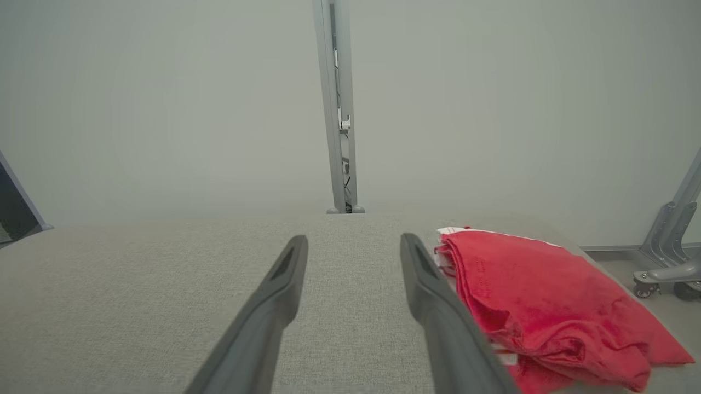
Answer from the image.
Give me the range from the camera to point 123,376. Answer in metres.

0.239 metres

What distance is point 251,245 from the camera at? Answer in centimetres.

41.4 centimetres

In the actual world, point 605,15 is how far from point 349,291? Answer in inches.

32.5 inches

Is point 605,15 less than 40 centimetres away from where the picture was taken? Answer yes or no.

no

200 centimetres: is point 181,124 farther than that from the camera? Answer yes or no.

no

